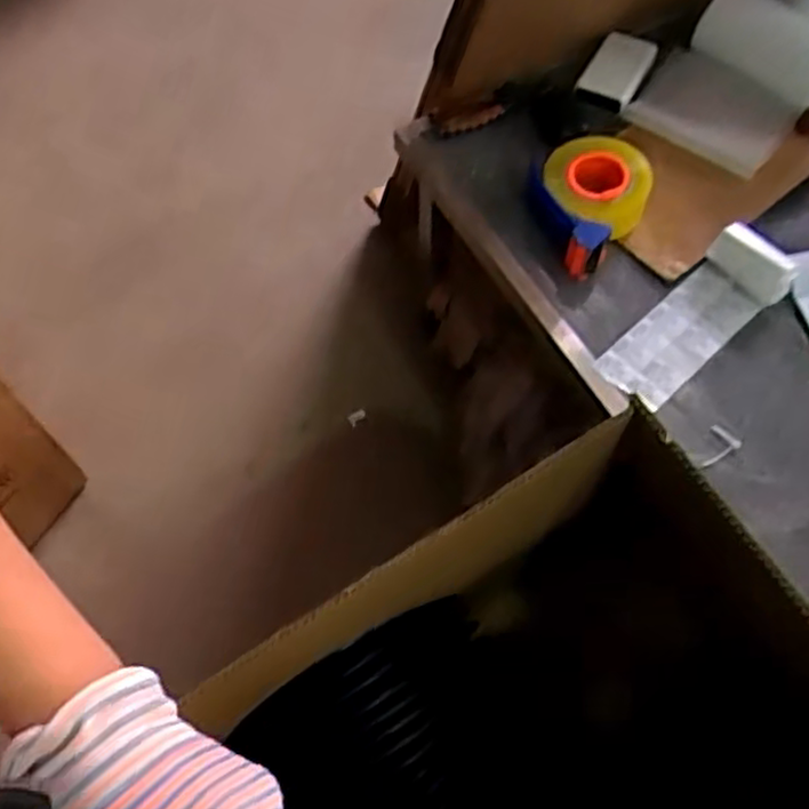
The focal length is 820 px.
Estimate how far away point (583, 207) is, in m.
0.909
